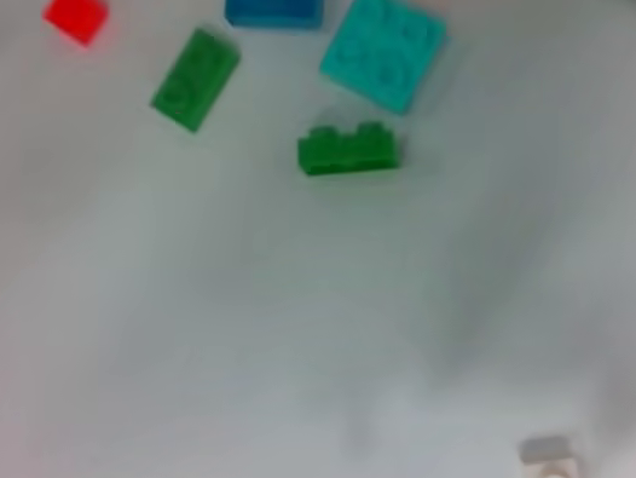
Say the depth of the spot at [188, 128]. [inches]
About 10 inches.
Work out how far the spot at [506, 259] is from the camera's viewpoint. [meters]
About 0.24 meters.
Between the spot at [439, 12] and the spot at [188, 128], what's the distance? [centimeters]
About 9 centimeters.
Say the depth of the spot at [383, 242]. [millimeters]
About 245 millimeters.
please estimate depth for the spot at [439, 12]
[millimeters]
About 250 millimeters.
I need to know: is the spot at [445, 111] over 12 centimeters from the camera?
Yes.
